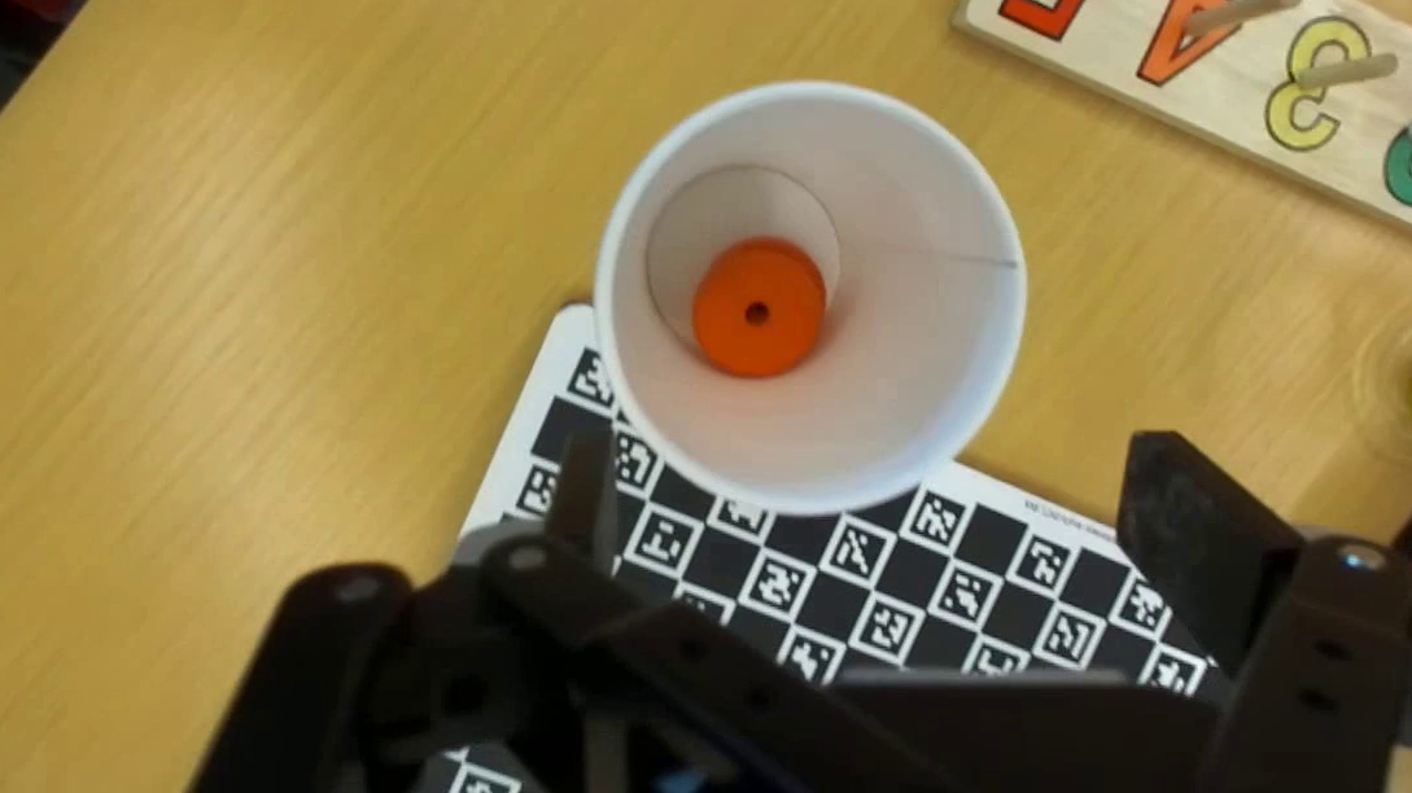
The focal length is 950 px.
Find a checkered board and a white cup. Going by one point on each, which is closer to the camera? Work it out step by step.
Checkered board: at (964, 577), depth: about 31.1 cm
White cup: at (808, 441), depth: about 22.7 cm
Compare the depths: 22.7 < 31.1
Answer: white cup
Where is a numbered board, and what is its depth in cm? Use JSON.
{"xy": [1096, 26], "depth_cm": 28.4}
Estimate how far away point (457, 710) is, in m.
0.113
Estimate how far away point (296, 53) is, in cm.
27.8
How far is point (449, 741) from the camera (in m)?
0.114
